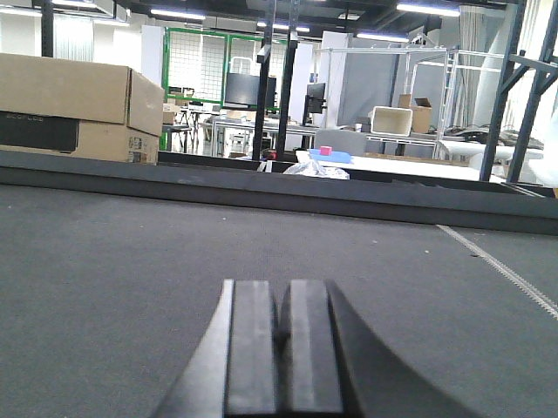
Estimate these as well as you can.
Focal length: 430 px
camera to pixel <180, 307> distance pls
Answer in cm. Around 52.2 cm.
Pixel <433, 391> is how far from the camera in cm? Around 7.3 cm.
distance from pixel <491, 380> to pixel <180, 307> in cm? Around 34.1 cm.
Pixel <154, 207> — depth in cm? Around 95.1 cm.
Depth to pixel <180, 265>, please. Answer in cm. Around 64.7 cm.
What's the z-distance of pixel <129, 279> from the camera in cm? Around 58.8 cm.
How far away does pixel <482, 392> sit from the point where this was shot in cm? Around 40.2 cm.
